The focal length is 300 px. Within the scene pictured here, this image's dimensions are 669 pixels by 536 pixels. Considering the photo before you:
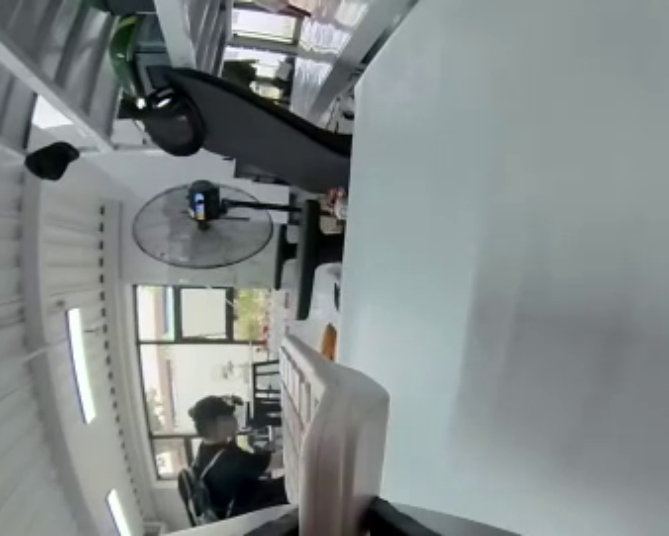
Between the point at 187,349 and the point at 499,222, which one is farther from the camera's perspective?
the point at 187,349

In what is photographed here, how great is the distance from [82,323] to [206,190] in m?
3.219

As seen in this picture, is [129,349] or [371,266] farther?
[129,349]

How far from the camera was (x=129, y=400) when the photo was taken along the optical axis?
380.9cm

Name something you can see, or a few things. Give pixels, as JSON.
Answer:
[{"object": "calculator", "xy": [335, 440]}]

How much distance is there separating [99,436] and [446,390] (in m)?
4.608

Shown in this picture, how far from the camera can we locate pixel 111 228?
13.061 feet

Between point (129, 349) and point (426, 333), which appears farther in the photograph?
point (129, 349)

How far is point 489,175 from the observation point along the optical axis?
0.198 m

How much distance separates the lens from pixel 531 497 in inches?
4.60

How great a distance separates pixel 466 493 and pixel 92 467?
165.34 inches

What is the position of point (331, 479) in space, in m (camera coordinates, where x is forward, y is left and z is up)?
(0.064, 0.001, -0.054)

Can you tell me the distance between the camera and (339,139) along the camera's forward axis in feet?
2.298

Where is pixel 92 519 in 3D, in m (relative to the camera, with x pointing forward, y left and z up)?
(1.970, 2.775, -2.501)

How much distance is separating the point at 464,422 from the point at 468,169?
0.188 m

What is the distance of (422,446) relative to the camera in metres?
0.225

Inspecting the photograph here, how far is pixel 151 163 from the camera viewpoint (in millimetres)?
4153

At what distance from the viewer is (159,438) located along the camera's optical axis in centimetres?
404.0
